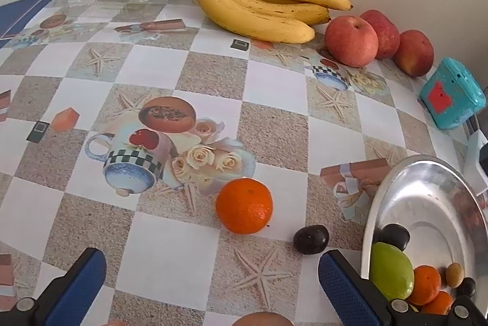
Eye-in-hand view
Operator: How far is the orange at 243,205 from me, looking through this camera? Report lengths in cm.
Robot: 16.5
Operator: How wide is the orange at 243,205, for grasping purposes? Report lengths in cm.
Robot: 3.9
